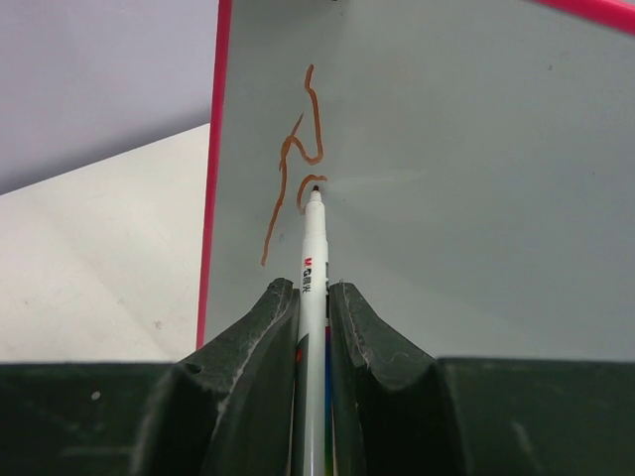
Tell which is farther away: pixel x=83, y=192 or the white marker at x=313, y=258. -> pixel x=83, y=192
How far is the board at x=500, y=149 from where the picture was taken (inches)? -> 5.3 in
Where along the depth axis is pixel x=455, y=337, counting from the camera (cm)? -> 18.1 cm
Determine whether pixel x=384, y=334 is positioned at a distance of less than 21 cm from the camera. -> yes
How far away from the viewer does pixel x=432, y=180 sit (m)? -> 0.152 m
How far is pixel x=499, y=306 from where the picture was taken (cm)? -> 16.4 cm
